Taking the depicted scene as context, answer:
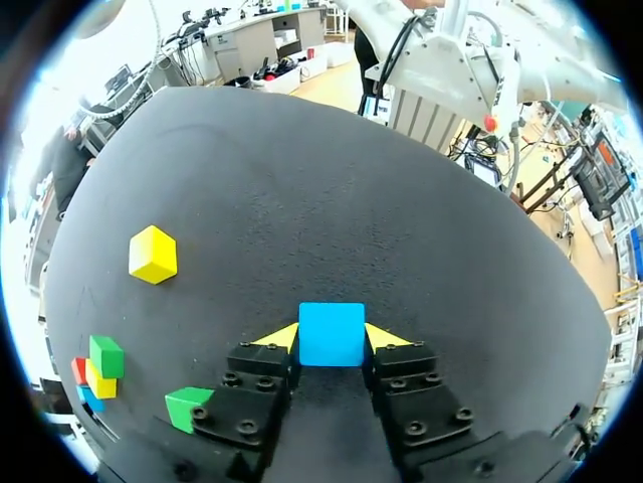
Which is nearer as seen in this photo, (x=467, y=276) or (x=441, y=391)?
(x=441, y=391)

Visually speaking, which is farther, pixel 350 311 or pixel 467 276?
pixel 467 276

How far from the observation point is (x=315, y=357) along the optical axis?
0.09 metres

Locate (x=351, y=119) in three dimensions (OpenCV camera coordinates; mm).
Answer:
(20, -124, 181)

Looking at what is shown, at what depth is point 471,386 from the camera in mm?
97

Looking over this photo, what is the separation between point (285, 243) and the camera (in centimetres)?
13.7

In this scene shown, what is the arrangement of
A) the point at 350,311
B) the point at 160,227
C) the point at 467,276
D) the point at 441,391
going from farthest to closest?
the point at 160,227
the point at 467,276
the point at 350,311
the point at 441,391

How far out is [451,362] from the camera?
10.5 cm

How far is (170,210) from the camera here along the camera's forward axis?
15.1 cm

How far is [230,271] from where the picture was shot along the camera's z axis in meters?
0.13

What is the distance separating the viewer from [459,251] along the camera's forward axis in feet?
0.43

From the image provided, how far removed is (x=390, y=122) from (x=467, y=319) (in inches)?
19.07

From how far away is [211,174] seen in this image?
16.1 cm

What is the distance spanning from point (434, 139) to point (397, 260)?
1.419ft

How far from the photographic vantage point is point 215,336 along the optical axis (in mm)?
115

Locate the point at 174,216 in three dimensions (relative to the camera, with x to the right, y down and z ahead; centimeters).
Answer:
(-13.8, -2.6, 14.8)

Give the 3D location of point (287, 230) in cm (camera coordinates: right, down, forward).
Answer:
(-2.9, -1.0, 14.0)

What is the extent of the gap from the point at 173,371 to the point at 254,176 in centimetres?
16.9

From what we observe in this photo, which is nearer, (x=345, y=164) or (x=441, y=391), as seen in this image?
(x=441, y=391)

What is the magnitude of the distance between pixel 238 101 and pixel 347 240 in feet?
0.77

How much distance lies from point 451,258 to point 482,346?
0.07 m

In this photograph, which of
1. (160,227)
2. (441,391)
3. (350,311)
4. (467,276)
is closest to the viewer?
(441,391)

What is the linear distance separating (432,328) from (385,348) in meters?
0.05
